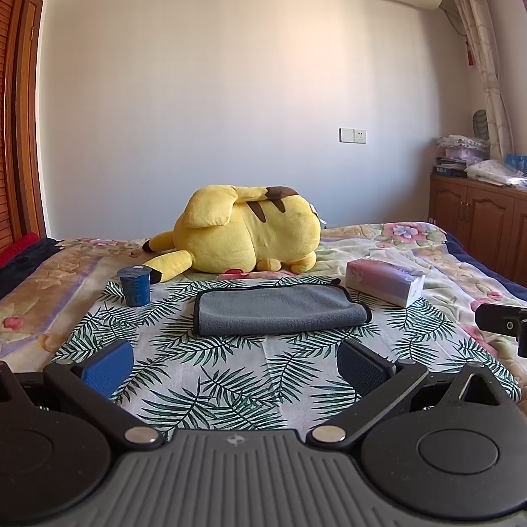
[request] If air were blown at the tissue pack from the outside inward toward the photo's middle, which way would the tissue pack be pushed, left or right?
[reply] Left
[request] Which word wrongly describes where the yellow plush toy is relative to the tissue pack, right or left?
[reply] Right
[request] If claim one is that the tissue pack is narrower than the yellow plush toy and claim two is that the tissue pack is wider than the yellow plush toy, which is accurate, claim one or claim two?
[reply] Claim one
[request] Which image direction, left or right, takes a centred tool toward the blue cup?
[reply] Left
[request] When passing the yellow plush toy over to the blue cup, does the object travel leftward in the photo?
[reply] Yes
